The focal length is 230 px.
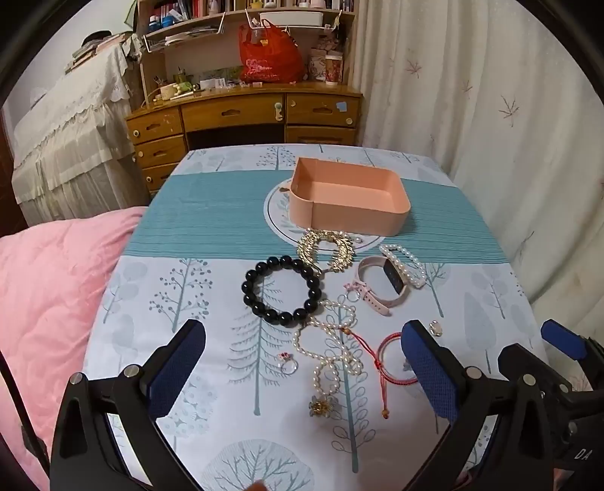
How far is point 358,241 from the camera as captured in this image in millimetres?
312

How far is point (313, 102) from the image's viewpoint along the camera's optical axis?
0.863 meters

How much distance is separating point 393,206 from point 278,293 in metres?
0.248

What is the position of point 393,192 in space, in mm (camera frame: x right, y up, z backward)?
(163, 110, -372)

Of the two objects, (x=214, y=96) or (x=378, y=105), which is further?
(x=214, y=96)

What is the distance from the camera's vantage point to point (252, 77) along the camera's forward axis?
900 millimetres

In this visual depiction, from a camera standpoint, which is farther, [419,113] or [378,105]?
[378,105]

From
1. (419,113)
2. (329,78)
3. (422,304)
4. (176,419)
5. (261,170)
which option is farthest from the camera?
(329,78)

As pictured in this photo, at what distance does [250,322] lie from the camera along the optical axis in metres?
0.235

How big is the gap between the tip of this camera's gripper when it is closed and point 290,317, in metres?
0.101

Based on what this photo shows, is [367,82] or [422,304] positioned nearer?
[422,304]

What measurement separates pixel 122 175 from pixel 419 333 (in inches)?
57.10

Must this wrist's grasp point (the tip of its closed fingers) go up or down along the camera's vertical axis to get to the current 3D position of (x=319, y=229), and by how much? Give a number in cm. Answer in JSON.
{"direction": "up", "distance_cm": 7.2}

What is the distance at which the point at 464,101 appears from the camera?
386mm

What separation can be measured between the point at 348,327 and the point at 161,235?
0.981 ft

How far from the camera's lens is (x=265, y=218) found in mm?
341

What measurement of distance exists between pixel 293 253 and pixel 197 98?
97.7 cm

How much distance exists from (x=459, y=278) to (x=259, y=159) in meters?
0.445

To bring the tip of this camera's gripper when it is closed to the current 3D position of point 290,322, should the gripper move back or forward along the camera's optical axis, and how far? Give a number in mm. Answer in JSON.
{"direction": "forward", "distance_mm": 98}

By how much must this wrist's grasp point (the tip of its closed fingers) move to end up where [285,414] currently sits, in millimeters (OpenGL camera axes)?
(-13, -109, -44)

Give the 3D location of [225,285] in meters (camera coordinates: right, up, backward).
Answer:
(-0.089, -0.035, -0.264)

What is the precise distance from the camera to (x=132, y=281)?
259 millimetres

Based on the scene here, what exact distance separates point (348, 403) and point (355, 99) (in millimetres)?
1093

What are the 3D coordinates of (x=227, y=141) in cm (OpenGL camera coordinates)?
(-37.1, 57.6, -102.9)

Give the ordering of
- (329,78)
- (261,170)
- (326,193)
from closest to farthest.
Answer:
(326,193) < (261,170) < (329,78)

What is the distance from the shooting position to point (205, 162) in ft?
1.528

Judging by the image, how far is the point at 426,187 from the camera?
0.427m
